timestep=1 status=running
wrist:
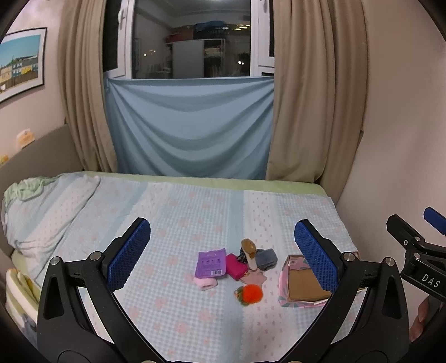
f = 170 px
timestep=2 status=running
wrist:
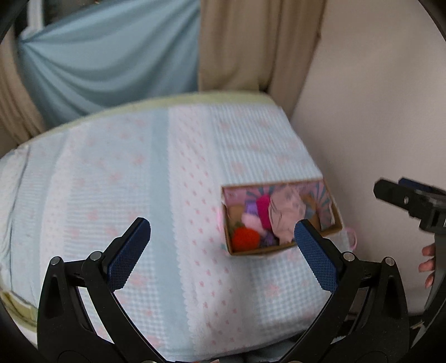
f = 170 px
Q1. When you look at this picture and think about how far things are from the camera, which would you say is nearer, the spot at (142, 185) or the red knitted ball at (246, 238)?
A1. the red knitted ball at (246, 238)

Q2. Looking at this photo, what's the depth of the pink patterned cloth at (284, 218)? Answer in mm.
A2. approximately 385 mm

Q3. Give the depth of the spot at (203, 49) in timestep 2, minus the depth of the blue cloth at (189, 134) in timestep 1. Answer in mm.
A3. -551 mm

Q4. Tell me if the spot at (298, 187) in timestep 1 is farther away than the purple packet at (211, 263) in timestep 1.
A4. yes

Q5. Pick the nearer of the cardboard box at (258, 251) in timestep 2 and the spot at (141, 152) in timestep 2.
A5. the cardboard box at (258, 251) in timestep 2

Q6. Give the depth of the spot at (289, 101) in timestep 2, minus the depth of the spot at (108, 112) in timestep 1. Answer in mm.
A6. -221 mm

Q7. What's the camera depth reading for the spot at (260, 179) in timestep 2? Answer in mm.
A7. approximately 568 mm

